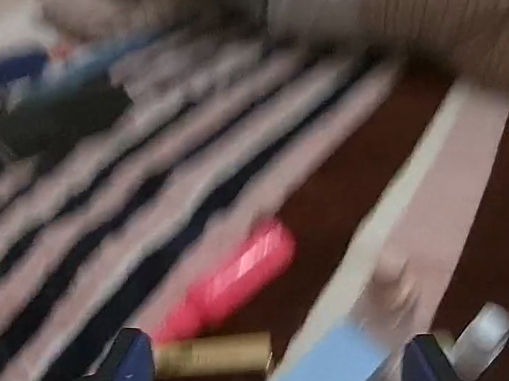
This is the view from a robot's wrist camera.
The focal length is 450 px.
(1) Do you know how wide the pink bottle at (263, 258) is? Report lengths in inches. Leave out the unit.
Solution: 1.2
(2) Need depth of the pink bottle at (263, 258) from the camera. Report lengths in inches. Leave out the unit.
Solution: 11.9
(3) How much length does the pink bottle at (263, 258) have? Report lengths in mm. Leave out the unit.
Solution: 115
